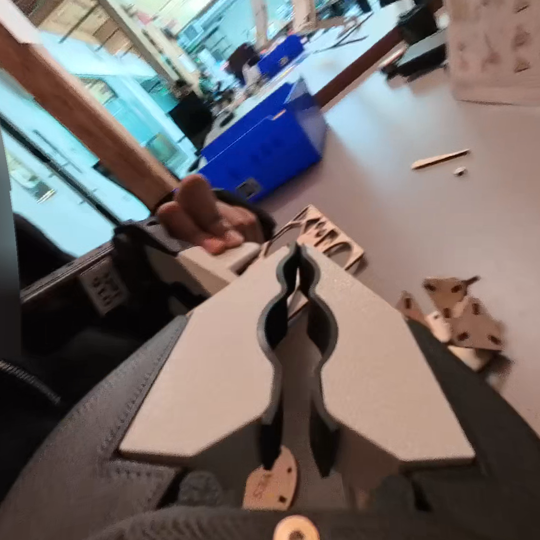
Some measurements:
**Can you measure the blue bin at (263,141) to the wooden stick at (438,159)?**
~0.305 m

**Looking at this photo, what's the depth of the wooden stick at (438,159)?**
~0.363 m

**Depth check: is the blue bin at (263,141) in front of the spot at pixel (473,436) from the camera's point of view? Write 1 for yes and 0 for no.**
0

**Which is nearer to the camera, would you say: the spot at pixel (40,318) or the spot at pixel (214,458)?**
the spot at pixel (214,458)

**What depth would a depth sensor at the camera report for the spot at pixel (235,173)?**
~0.642 m

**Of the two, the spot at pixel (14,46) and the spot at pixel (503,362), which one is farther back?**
the spot at pixel (14,46)

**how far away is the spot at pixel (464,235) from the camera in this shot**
~0.269 m

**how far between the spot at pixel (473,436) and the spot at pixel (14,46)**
~2.272 m

